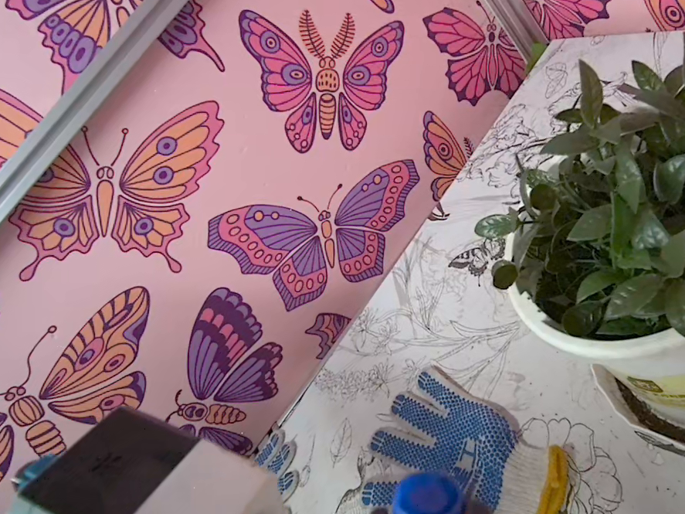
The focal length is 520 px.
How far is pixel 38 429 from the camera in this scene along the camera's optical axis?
688 mm

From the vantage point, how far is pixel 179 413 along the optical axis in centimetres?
74.1

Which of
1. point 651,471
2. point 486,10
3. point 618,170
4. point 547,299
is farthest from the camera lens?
point 486,10

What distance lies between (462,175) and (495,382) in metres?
0.304

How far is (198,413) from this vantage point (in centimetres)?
74.9

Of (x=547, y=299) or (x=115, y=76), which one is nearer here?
(x=547, y=299)

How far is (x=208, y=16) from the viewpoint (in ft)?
2.035

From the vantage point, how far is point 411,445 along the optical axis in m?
0.497

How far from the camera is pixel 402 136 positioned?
73.7 centimetres

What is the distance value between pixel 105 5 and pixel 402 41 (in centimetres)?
34.8

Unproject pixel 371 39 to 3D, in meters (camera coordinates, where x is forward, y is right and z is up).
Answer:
(0.686, 0.043, 0.271)

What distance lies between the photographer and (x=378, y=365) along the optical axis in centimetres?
60.8

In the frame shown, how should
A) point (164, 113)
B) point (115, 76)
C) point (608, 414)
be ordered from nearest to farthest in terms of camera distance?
point (608, 414) → point (115, 76) → point (164, 113)

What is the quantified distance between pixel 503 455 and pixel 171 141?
487mm

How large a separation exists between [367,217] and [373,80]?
17.7cm

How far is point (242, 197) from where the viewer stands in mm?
688

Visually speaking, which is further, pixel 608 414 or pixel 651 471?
pixel 608 414

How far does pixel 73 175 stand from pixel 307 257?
282 mm

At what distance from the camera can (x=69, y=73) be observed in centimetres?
59.9

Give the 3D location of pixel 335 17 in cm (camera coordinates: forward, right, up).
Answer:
(66.5, -0.4, 28.6)

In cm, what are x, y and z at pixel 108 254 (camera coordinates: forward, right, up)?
(65.8, -26.3, 0.4)

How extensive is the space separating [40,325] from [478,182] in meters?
0.534

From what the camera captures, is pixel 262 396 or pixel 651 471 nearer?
pixel 651 471
